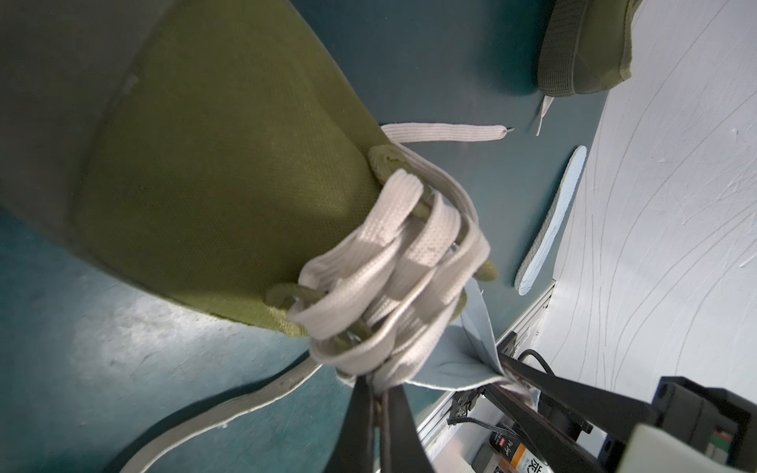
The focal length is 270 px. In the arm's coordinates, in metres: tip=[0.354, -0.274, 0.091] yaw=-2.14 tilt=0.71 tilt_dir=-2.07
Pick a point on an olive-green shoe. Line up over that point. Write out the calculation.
Olive-green shoe: at (584, 58)
Going straight down, the gripper lands at: (285, 280)
Error right in the picture: about 0.250 m
Error up in the picture: about 0.114 m
Picture right, in the arm's axes = (cos(yaw), sin(yaw)) = (cos(-2.14), sin(-2.14)) = (-0.539, -0.842)
Picture up, in the arm's axes = (-sin(yaw), cos(yaw)) = (0.842, -0.539)
Move = error right * picture right + error up * picture up = 0.250 * (-0.539, -0.842) + 0.114 * (0.842, -0.539) = (-0.039, -0.272) m
New position = tip + move = (0.354, -0.274) + (-0.039, -0.272) = (0.315, -0.546) m
Distance to move = sqrt((-0.039)^2 + (-0.272)^2) = 0.275 m
Lined up before the move (within 0.02 m)? 0.275 >= 0.02, so no
